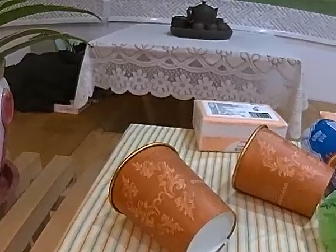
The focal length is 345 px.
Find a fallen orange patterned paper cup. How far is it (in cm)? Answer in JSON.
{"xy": [171, 210], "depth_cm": 24.3}
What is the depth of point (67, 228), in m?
0.285
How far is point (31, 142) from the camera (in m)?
1.104
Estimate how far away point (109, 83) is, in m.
1.125
